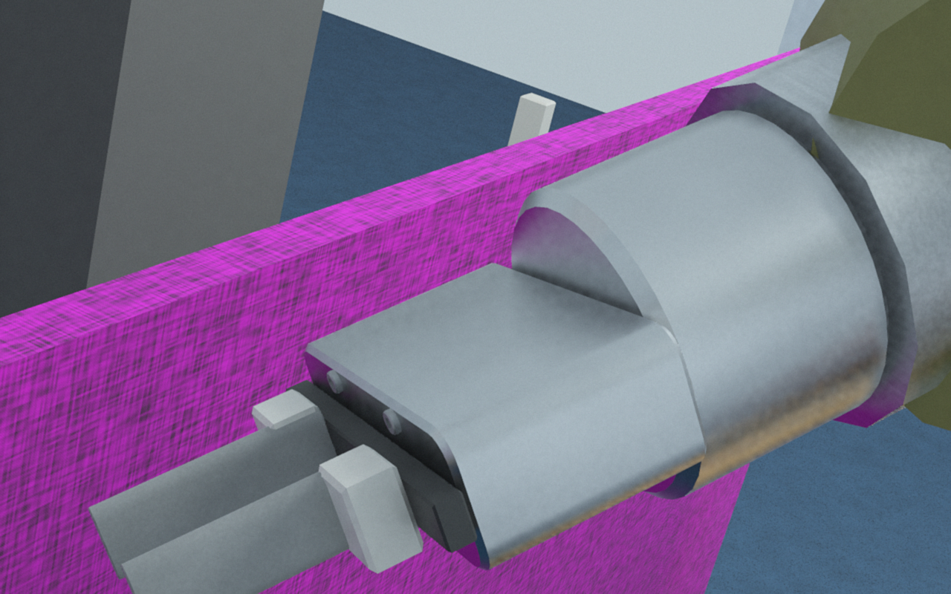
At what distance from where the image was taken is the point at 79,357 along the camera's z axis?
417 millimetres

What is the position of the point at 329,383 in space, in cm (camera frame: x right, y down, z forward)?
(-3.1, 1.8, 31.7)

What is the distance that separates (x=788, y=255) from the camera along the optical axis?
29.5cm

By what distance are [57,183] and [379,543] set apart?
61.66 inches

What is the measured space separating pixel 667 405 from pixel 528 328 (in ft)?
0.114

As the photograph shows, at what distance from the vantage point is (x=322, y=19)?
580.5 centimetres

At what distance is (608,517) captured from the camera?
106.1 cm

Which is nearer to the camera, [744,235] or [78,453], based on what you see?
[744,235]

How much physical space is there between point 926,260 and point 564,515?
0.090 m

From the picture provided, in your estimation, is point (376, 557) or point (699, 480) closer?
point (376, 557)

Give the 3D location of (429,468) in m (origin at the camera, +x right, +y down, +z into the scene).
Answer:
(-0.008, 0.031, 0.276)

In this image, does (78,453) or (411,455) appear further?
(78,453)

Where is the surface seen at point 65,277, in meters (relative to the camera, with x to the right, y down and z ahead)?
(-0.484, -0.023, 1.786)

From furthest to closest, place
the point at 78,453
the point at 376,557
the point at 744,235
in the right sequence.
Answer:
the point at 78,453 → the point at 744,235 → the point at 376,557

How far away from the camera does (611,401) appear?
0.273 meters

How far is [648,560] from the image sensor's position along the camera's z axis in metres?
1.245

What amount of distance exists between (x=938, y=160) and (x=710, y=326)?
60mm

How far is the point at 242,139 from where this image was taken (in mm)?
1955

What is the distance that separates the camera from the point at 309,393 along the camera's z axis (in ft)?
1.092

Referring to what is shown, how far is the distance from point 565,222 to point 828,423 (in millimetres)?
3162

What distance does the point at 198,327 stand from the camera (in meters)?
0.468

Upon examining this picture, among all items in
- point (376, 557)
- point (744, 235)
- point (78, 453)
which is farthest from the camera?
point (78, 453)

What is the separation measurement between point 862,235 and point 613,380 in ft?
0.213
